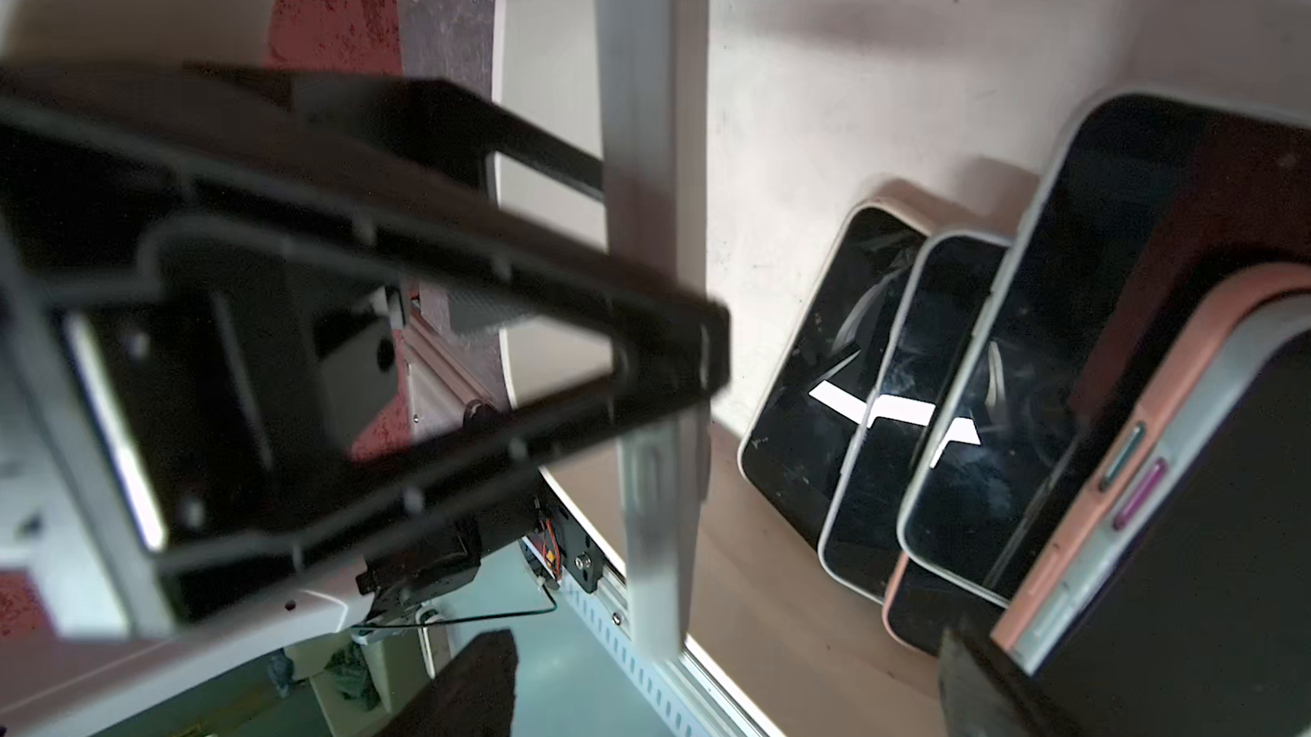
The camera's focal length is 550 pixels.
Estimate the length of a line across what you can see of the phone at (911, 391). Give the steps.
Actual size ≈ 15.3 cm
Edges: (844, 584), (968, 229)
Size in the image = √((968 - 844)² + (584 - 229)²) = 376 px
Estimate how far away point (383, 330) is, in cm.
13.7
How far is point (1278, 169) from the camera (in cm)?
12.9
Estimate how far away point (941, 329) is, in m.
0.19
